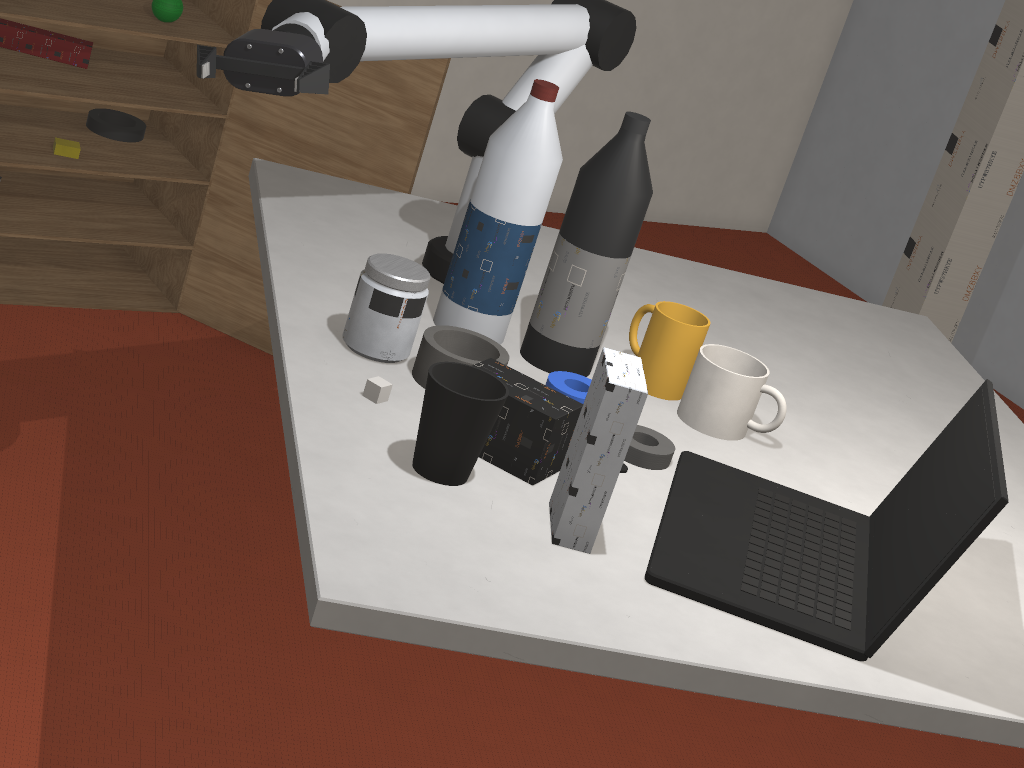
Quick check: how far is the bottle at x=591, y=254 from the box at x=597, y=450? about 44 cm
Which of these two is further from the camera: the box at x=597, y=450, the bottle at x=591, y=254? the bottle
Please tell me the depth of the block at x=377, y=390 as seen from the camera. about 204 cm
I'd like the distance from the camera to the mug at x=727, y=394. about 222 cm
How far away from the viewer does the spot at pixel x=479, y=339 sit? about 217 cm
Which one is more distant from the lens: the spot at pixel x=601, y=303 or the spot at pixel x=465, y=608? the spot at pixel x=601, y=303
